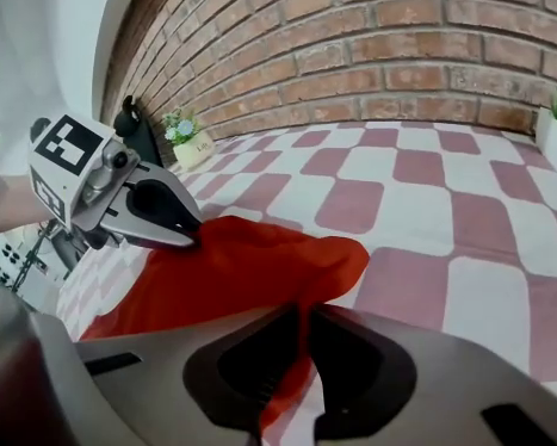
| the spot at pixel (x=317, y=224) z-depth (metres) | 0.18 |
| spatial distance the spot at pixel (x=251, y=69) to the spot at pixel (x=237, y=277) (metres) | 0.49 |
| depth to the spot at pixel (x=237, y=277) (metres) | 0.15 |
| d(the spot at pixel (x=456, y=143), the spot at pixel (x=317, y=224)) (metres) | 0.26 |
